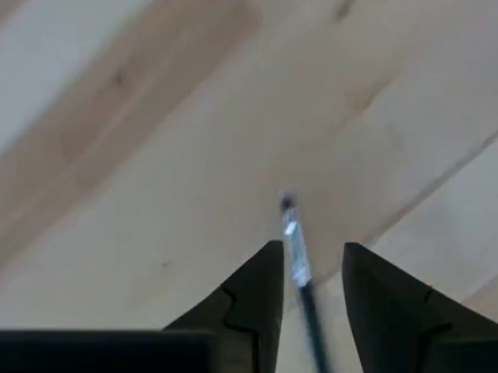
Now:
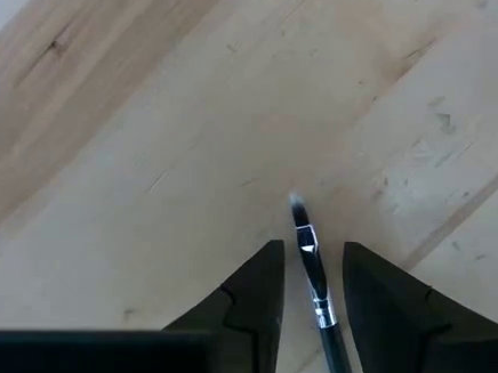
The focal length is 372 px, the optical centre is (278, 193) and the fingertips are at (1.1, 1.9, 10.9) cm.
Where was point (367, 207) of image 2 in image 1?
[338, 198]
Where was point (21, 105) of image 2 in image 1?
[92, 120]
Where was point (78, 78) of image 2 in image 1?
[132, 102]
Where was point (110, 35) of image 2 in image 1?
[155, 74]
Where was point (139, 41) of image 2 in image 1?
[175, 79]
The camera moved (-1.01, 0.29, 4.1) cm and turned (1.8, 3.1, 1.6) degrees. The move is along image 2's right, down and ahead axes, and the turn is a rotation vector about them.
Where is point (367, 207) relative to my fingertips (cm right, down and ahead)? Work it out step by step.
Same point in image 1: (338, 198)
Lens distortion: small
With the camera's turn undone = (338, 198) rotated by (-1.8, -3.1, -1.6) degrees = (318, 208)
Shift in x = 318 - 367 = -49 px
Pixels from centre = 318 - 278 = 40 px
Depth = (focal length * move right - pixels from centre * move ahead) / shift = (372 * (-1.01) - 40 * 4.1) / (-49) = (-375.72 - 164) / (-49) = -539.72 / (-49) = 11.0 cm
Right of the camera = (x - centre x) * depth / focal length = (367 - 278) * 11.0 / 372 = 2.6 cm
Down from the camera = (y - centre y) * depth / focal length = (207 - 193) * 11.0 / 372 = 0.4 cm
Offset = (right, down, depth) - fingertips = (2.6, 0.4, 11.0) - (1.1, 1.9, 10.9) = (1.5, -1.5, 0.1) cm
Is that point where the fingertips would close? maybe
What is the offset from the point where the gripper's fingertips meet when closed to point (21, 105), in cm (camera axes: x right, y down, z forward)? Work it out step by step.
Same point in image 1: (92, 120)
Lens distortion: small
With the camera's turn undone = (92, 120) rotated by (-1.8, -3.1, -1.6) degrees = (65, 136)
Shift in x = 65 - 21 = 44 px
Pixels from centre = 65 - 278 = -213 px
Depth = (focal length * move right - pixels from centre * move ahead) / shift = (372 * (-1.01) - (-213) * 4.1) / 44 = (-375.72 - (-873.3)) / 44 = 497.58 / 44 = 11.3 cm
Right of the camera = (x - centre x) * depth / focal length = (21 - 278) * 11.3 / 372 = -7.8 cm
Down from the camera = (y - centre y) * depth / focal length = (105 - 193) * 11.3 / 372 = -2.7 cm
Offset = (right, down, depth) - fingertips = (-7.8, -2.7, 11.3) - (1.1, 1.9, 10.9) = (-8.9, -4.6, 0.4) cm
Is that point where the fingertips would close? no
